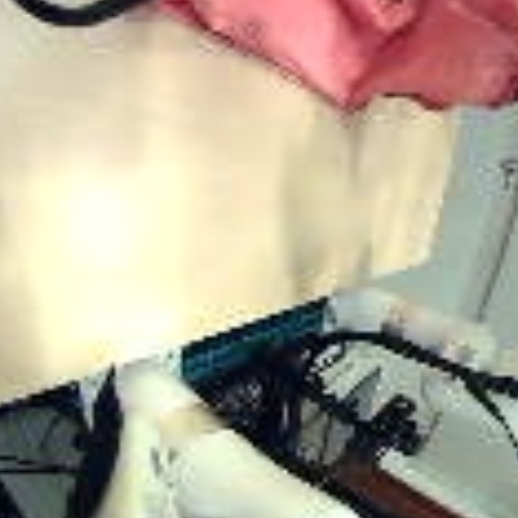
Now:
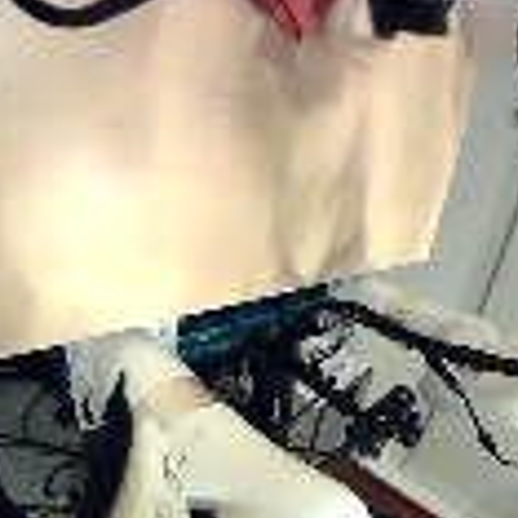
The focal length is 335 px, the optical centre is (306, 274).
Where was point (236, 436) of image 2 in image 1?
[242, 460]
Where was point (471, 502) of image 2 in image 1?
[482, 497]
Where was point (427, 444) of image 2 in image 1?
[433, 448]
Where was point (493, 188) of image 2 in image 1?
[492, 186]
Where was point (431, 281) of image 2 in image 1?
[431, 282]
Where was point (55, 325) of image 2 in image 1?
[66, 361]
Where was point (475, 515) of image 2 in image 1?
[487, 509]
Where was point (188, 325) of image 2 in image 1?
[192, 349]
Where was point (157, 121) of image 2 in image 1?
[150, 162]
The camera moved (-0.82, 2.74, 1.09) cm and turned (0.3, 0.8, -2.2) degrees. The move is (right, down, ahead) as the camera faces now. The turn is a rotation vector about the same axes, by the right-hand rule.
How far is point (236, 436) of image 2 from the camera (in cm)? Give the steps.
Match in image 1: (242, 460)
Lens distortion: too large to triangulate
Depth by eye ≈ 23.5 cm
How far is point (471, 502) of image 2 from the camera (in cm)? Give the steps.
Match in image 1: (482, 497)
Lens distortion: too large to triangulate
Depth by eye ≈ 131.0 cm
